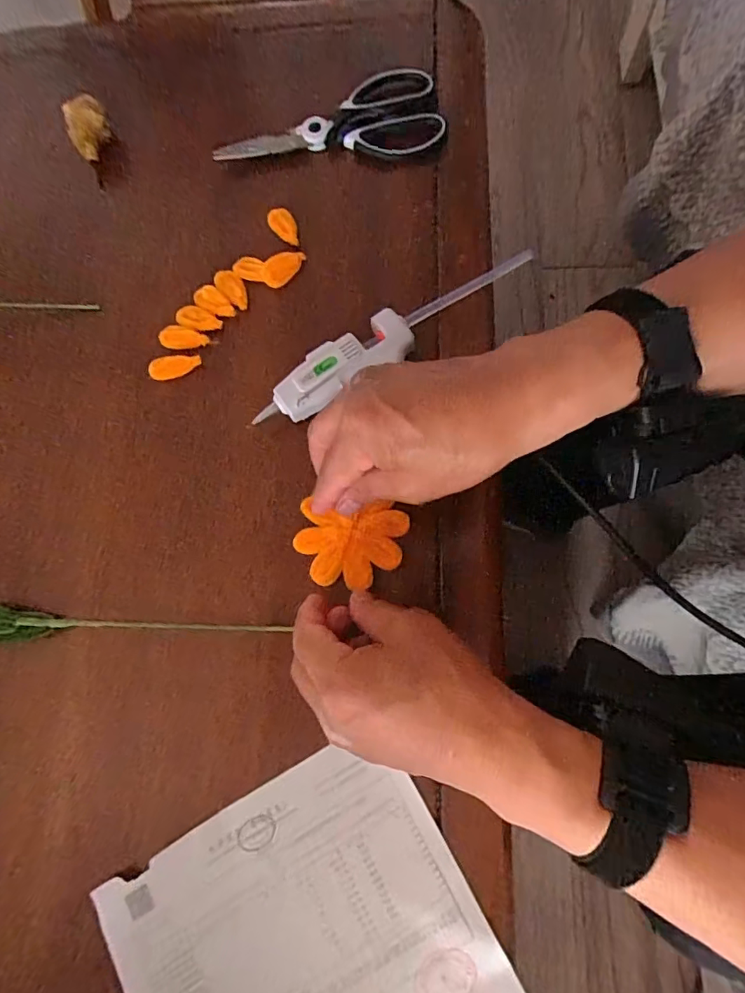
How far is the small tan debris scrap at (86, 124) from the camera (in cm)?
44.3
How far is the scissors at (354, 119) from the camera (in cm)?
43.6
